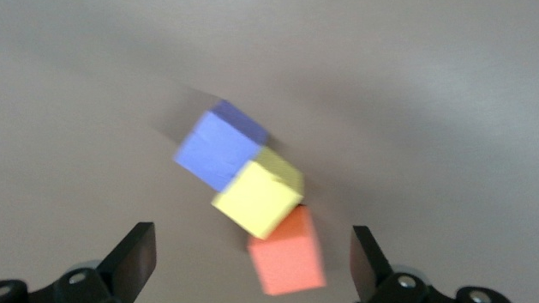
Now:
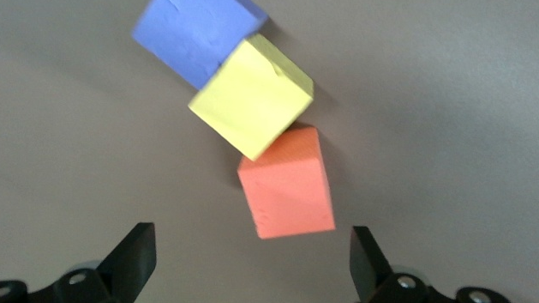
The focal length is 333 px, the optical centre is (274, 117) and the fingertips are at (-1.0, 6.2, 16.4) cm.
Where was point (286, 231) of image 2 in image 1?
[289, 289]
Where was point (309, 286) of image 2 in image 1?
out of view
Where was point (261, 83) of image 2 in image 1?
[265, 188]
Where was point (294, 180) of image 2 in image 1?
[292, 252]
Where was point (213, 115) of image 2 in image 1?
[230, 209]
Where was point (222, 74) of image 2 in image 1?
[236, 182]
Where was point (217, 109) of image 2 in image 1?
[233, 205]
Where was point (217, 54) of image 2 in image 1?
[233, 170]
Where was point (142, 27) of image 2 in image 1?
[181, 154]
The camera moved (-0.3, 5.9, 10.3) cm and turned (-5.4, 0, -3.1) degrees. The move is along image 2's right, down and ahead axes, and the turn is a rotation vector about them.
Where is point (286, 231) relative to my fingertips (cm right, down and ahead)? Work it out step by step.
Same point in image 1: (289, 289)
Lens distortion: small, but the parallax is too slight for a reliable depth
Depth ~ 25.7 cm
Right of the camera = (x - centre x) * depth / focal length = (286 - 274) * 25.7 / 333 = 0.9 cm
Down from the camera = (y - centre y) * depth / focal length = (231 - 117) * 25.7 / 333 = 8.8 cm
Offset = (right, down, depth) - fingertips = (0.9, 8.8, 25.7) - (-1.0, 6.2, 16.4) = (1.9, 2.6, 9.3) cm
Between the fingers? no
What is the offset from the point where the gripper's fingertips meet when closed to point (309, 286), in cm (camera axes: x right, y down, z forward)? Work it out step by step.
Same point in image 1: out of view, so can't triangulate
Depth ~ 34.8 cm
Right of the camera = (x - centre x) * depth / focal length = (309 - 274) * 34.8 / 333 = 3.7 cm
Down from the camera = (y - centre y) * depth / focal length = (286 - 117) * 34.8 / 333 = 17.7 cm
Offset = (right, down, depth) - fingertips = (3.7, 17.7, 34.8) - (-1.0, 6.2, 16.4) = (4.7, 11.5, 18.4) cm
Between the fingers? no
